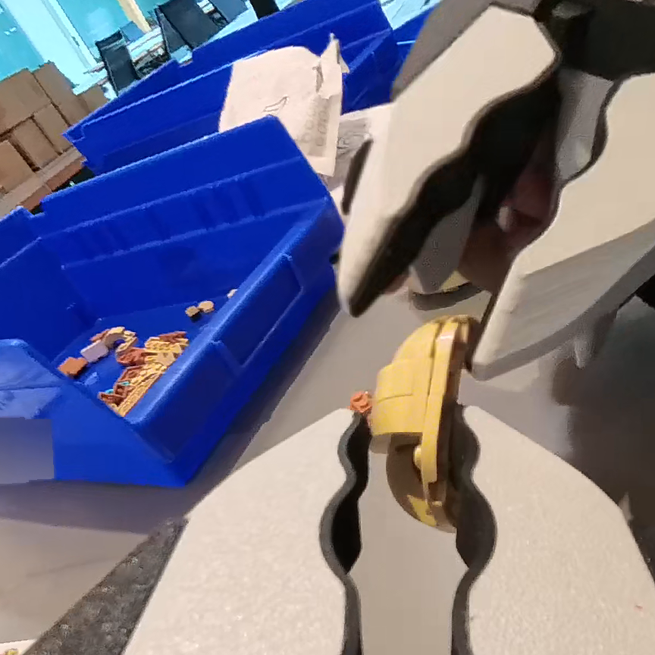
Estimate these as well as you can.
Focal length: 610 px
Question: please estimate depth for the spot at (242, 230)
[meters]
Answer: 0.449 m

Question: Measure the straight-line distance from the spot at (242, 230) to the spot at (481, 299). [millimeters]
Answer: 187 mm

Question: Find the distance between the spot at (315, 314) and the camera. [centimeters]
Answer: 40.5 cm

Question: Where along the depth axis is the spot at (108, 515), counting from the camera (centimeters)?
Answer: 32.3 cm

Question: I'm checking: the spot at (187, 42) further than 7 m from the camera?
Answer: no

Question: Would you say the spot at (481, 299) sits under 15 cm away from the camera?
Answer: no

